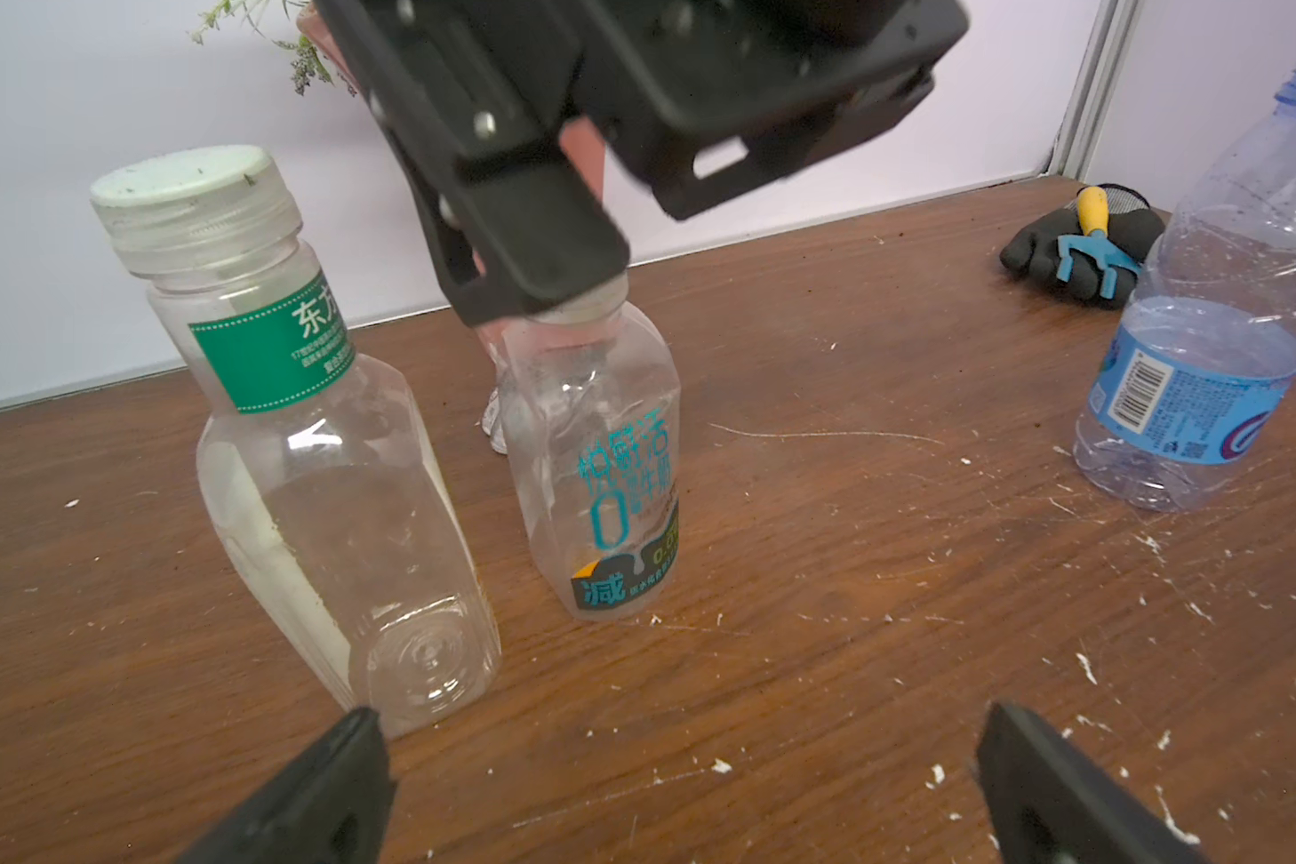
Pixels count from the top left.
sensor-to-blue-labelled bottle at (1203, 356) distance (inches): 10.4
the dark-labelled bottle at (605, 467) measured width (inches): 2.7
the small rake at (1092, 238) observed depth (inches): 19.8
